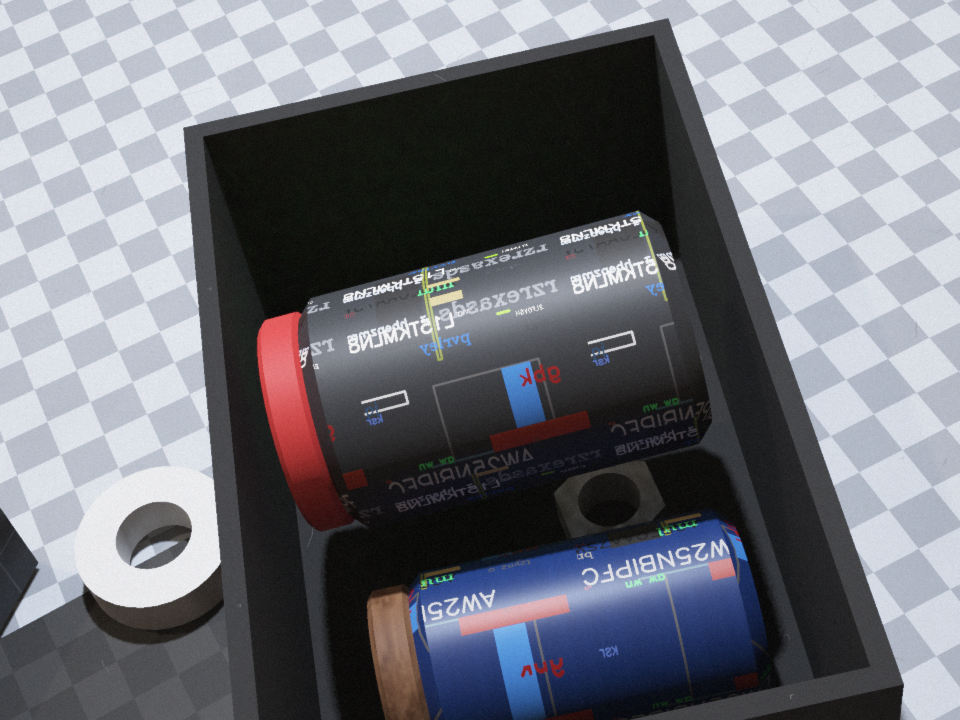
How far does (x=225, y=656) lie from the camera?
2.238 feet

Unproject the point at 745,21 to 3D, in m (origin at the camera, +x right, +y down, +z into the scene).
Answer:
(0.132, -0.169, 0.857)

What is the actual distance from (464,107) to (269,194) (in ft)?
0.297

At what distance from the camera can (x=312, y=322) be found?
59.4 cm

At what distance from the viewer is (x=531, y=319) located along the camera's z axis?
1.891ft

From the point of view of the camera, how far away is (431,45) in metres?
0.880

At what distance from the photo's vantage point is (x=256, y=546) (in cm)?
59.7

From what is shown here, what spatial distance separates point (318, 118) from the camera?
69.0 centimetres

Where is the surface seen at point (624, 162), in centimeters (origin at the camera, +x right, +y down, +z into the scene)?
(6.2, -8.5, 74.0)

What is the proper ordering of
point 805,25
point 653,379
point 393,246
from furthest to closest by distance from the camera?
point 805,25 > point 393,246 > point 653,379

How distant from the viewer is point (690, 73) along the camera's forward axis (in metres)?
0.841

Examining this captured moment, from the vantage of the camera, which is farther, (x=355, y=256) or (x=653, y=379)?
(x=355, y=256)

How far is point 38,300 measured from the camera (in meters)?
0.814

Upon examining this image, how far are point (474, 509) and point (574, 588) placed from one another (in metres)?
0.118

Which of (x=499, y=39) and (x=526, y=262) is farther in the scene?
(x=499, y=39)

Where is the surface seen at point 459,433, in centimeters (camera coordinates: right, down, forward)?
(-0.7, 2.5, 57.9)

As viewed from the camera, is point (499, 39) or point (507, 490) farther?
point (499, 39)

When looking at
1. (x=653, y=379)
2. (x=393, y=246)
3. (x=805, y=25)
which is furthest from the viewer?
(x=805, y=25)

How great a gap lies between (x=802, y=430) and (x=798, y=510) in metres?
0.035

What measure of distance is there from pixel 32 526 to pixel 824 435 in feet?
1.106

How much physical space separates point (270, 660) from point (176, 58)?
42.7 cm

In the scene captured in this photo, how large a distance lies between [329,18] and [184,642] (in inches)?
14.37

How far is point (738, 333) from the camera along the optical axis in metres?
0.634
